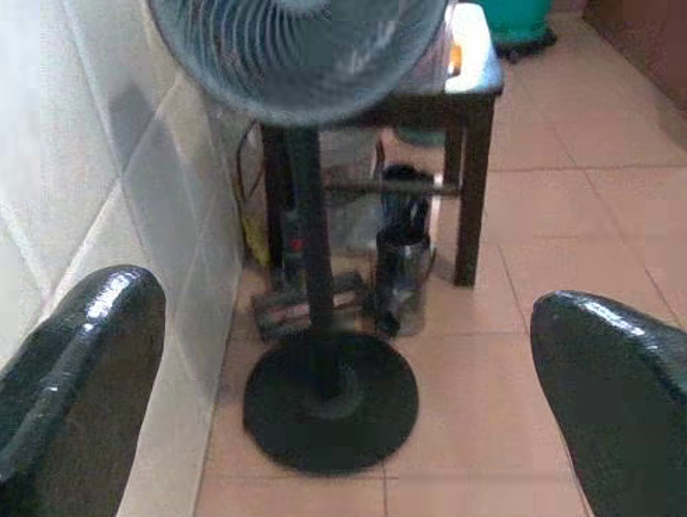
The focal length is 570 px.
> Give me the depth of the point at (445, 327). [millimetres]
1036 millimetres
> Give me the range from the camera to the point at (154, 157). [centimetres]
66.5 centimetres
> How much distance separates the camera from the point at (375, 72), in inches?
19.0 inches
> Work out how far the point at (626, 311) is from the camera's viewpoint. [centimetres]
8.6 centimetres
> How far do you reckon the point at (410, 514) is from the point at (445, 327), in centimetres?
34.4 centimetres
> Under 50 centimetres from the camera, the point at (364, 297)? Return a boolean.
false
